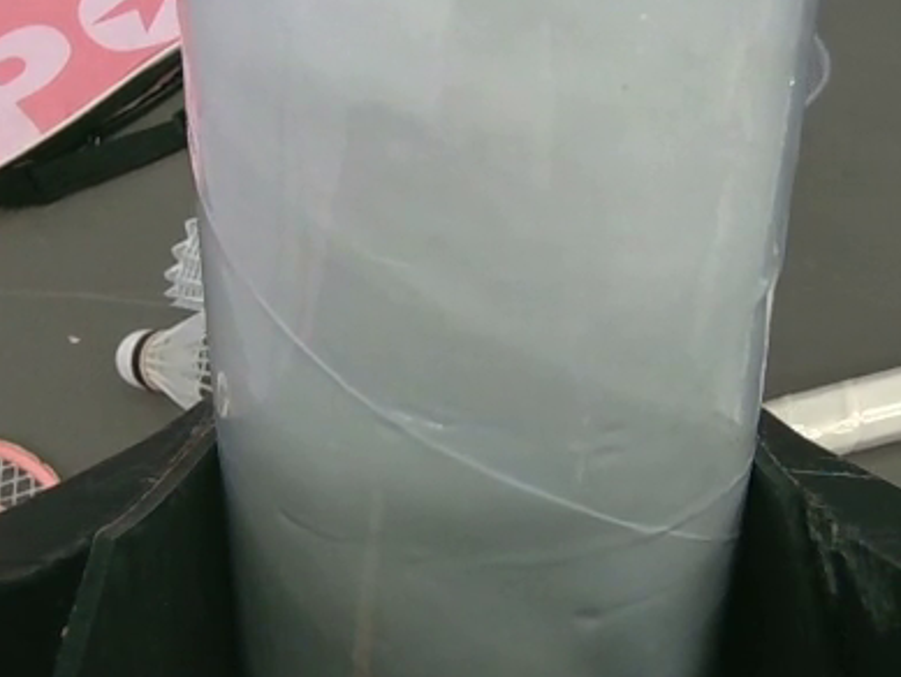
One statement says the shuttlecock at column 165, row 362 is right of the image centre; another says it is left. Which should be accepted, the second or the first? The second
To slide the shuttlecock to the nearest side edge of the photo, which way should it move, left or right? Left
